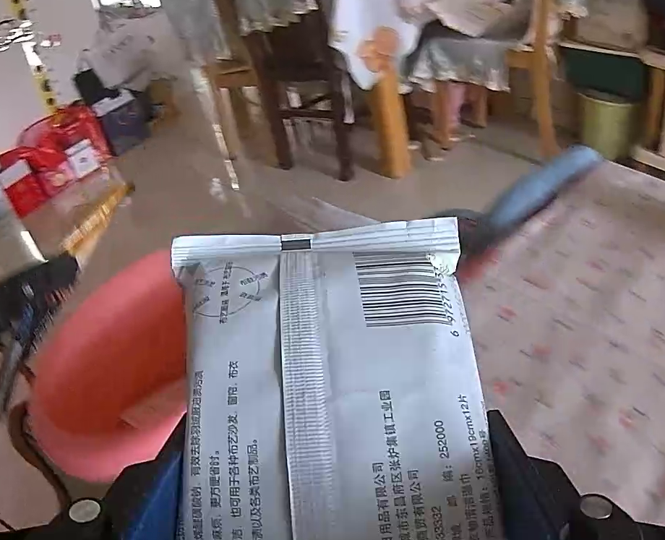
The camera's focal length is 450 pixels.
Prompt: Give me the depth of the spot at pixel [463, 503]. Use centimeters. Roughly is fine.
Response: 9

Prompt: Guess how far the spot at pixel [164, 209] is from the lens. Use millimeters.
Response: 1805

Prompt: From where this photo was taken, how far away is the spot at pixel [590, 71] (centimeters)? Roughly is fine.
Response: 122

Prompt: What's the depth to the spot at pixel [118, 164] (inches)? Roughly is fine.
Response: 103

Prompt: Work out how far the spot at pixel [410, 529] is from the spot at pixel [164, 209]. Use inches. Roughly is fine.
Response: 75

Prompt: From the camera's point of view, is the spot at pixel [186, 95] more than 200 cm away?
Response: Yes.

